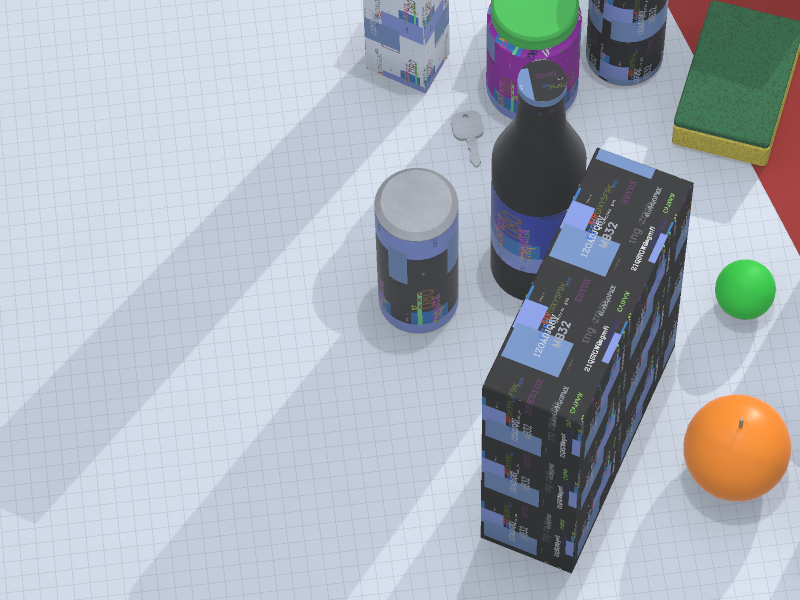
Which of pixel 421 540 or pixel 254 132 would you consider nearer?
pixel 421 540

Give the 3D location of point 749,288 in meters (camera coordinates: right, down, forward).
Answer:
(0.227, -0.007, 2.293)

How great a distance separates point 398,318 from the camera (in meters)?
2.307

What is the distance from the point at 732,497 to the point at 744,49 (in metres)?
0.333

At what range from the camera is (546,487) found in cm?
214.5

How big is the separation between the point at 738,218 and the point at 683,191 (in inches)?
9.69

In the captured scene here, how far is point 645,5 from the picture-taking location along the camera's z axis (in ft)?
7.609

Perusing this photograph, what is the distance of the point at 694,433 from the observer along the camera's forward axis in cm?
223.0

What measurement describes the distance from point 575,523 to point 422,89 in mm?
377

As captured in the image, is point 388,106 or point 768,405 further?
point 388,106

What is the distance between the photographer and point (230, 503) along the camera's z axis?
2268 millimetres

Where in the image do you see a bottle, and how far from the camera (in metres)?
[532,177], 2.200 metres

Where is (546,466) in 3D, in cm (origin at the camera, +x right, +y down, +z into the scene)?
(8.8, 10.0, 211.9)

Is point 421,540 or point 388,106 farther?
point 388,106

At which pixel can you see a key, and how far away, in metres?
[468,132], 2.391 metres

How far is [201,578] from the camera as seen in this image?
2243mm

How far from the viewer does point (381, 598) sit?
223.5 cm

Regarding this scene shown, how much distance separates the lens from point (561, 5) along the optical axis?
2313mm

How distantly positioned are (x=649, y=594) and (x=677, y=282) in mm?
199
